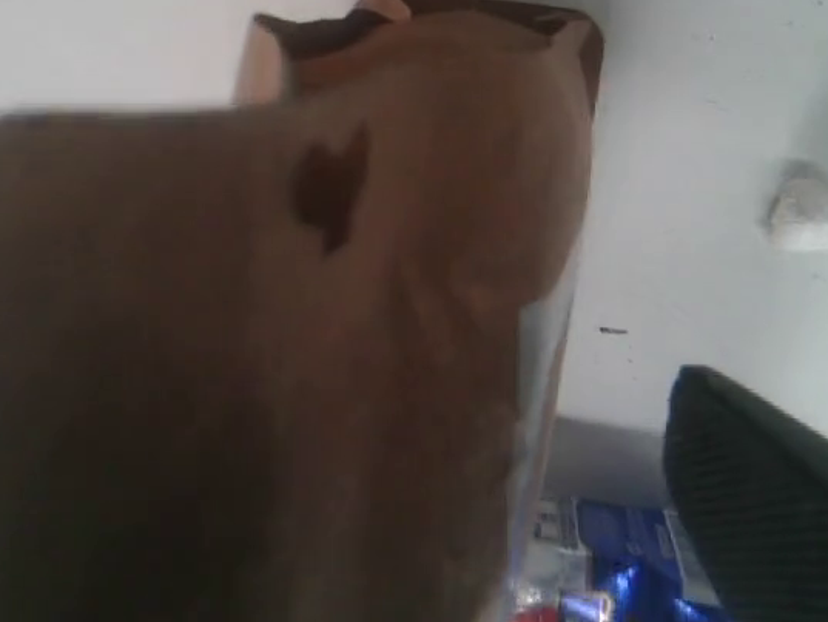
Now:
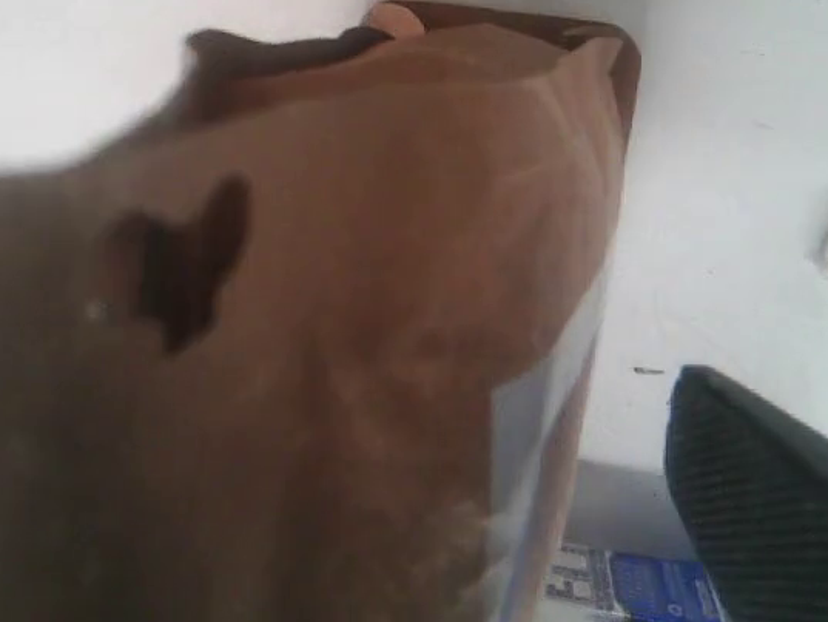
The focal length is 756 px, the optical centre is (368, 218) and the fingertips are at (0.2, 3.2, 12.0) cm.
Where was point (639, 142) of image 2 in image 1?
[603, 118]
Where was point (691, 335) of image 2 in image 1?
[651, 299]
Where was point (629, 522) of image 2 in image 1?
[595, 472]
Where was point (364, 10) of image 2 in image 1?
out of view
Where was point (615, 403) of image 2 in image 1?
[585, 360]
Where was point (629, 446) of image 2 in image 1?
[596, 401]
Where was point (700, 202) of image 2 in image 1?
[659, 173]
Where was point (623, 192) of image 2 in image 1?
[590, 164]
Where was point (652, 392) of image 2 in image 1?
[616, 351]
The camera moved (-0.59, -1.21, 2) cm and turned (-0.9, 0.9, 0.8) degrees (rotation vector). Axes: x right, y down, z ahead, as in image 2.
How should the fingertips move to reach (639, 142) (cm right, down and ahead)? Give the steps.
In image 1: (603, 118)
Lens distortion: small
Corrected for the turn = (603, 118) rotated by (0.9, -0.9, -0.8) degrees = (589, 103)
Shift in x = 589 - 639 = -50 px
Pixels from centre = 589 - 368 = 221 px
Depth = (focal length * move right - pixels from centre * move ahead) / shift = (756 * (-0.59) - 221 * 2) / (-50) = (-446.04 - 442) / (-50) = -888.04 / (-50) = 17.8 cm
Right of the camera = (x - centre x) * depth / focal length = (639 - 368) * 17.8 / 756 = 6.4 cm
Down from the camera = (y - centre y) * depth / focal length = (142 - 218) * 17.8 / 756 = -1.8 cm
Offset = (right, down, depth) - fingertips = (6.4, -1.8, 17.8) - (0.2, 3.2, 12.0) = (6.2, -5.0, 5.8) cm
Would closing now pinch that exact spot? no
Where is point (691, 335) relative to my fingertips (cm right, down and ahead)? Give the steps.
In image 1: (651, 299)
Lens distortion: small
Corrected for the turn = (651, 299) rotated by (0.9, -0.9, -0.8) degrees = (638, 283)
Shift in x = 638 - 691 = -53 px
Pixels from centre = 638 - 368 = 270 px
Depth = (focal length * move right - pixels from centre * move ahead) / shift = (756 * (-0.59) - 270 * 2) / (-53) = (-446.04 - 540) / (-53) = -986.04 / (-53) = 18.6 cm
Right of the camera = (x - centre x) * depth / focal length = (691 - 368) * 18.6 / 756 = 7.9 cm
Down from the camera = (y - centre y) * depth / focal length = (335 - 218) * 18.6 / 756 = 2.9 cm
Offset = (right, down, depth) - fingertips = (7.9, 2.9, 18.6) - (0.2, 3.2, 12.0) = (7.7, -0.3, 6.6) cm
Would closing now pinch that exact spot? no
